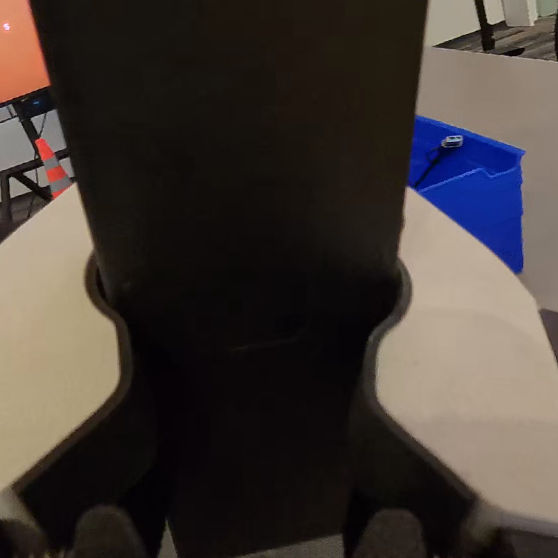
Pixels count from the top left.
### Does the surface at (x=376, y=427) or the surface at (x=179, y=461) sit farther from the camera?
The surface at (x=179, y=461) lies farther out.

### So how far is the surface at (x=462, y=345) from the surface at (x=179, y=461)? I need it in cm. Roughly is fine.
~5 centimeters

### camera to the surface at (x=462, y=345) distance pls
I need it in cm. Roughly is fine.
Its depth is about 8 centimeters.

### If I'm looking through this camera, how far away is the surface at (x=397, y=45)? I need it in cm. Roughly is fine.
Approximately 7 centimeters.

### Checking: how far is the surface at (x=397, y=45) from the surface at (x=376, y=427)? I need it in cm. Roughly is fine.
5 centimeters

